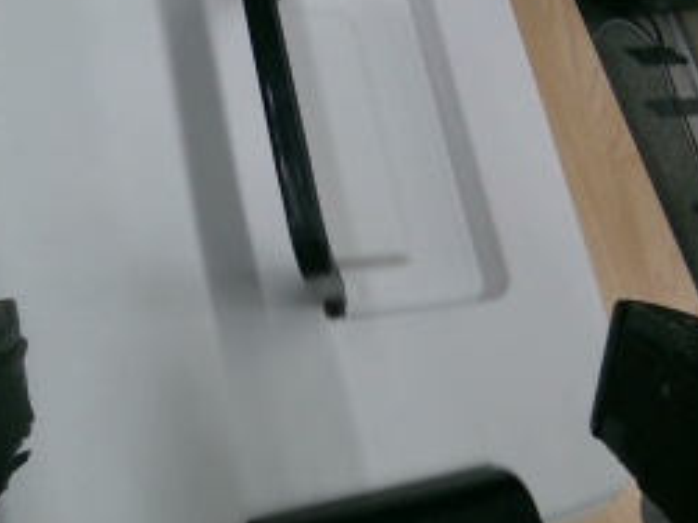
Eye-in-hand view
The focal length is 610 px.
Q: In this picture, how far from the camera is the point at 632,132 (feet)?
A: Roughly 5 feet from the viewpoint.
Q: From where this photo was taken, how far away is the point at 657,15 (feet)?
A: Its depth is about 5 feet.
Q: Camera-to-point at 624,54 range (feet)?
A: Approximately 5 feet.
